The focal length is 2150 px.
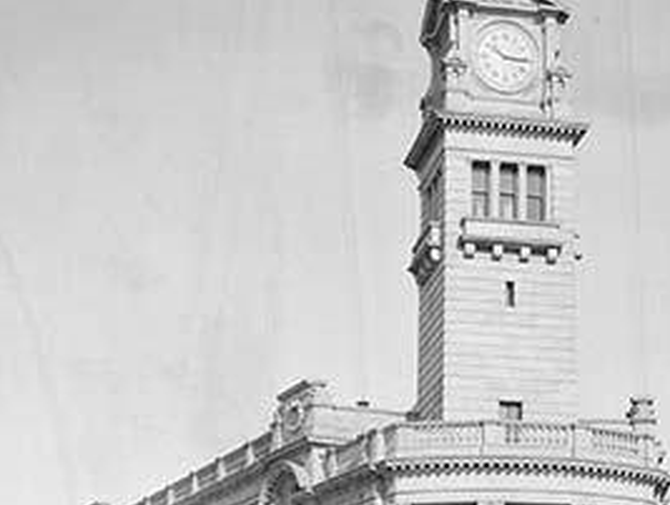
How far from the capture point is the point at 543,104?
69.2 meters

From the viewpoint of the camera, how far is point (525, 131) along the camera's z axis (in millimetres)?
68388

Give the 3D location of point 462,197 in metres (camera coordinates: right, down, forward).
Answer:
(4.05, -1.75, 68.03)

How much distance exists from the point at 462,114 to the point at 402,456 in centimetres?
1127

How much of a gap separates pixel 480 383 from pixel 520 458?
18.1 ft

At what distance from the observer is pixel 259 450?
7544cm

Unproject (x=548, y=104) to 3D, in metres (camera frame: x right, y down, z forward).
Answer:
(6.86, -4.77, 69.18)

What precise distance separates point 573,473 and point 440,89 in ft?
44.3

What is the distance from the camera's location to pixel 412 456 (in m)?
64.0

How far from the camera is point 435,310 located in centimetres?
6911

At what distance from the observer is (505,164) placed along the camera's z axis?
68.2m

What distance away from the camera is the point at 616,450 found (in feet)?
211

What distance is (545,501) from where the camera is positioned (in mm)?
62815

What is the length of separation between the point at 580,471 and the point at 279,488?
46.1ft

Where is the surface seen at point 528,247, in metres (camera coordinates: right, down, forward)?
(6.16, -0.17, 68.52)

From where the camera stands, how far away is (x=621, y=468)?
6377 centimetres

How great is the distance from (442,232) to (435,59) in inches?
240

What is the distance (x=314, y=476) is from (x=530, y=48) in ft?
51.0
